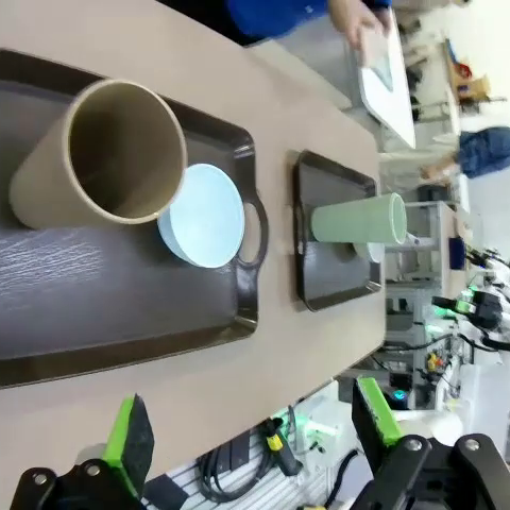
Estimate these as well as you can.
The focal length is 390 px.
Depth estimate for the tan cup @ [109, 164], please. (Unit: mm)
285 millimeters.
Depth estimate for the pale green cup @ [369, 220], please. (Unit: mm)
634 millimeters.
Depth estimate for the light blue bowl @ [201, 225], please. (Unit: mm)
404 millimeters.
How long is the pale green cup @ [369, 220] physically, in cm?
17.5 centimeters.
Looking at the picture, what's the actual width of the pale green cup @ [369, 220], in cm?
7.2 centimeters.
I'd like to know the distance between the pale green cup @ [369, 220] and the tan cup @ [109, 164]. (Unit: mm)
452 millimeters.
